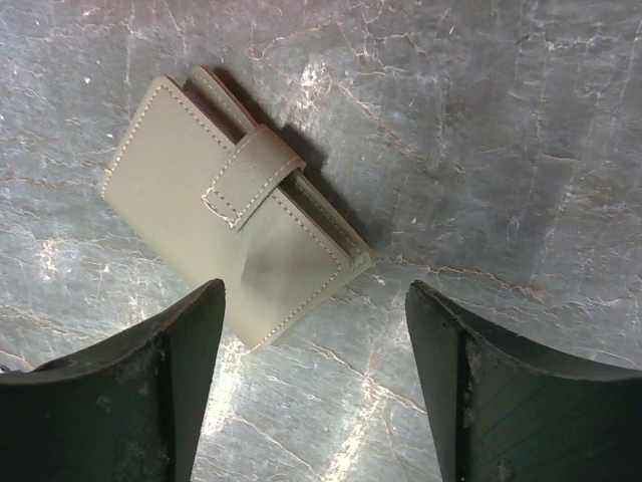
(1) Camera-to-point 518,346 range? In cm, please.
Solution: 8.4
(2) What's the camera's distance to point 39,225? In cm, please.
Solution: 22.1
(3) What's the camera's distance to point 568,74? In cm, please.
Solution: 12.5
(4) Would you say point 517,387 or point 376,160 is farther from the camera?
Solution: point 376,160
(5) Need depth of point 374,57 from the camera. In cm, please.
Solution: 14.1
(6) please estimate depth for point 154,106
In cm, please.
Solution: 15.2
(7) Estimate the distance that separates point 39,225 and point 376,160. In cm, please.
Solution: 19.5
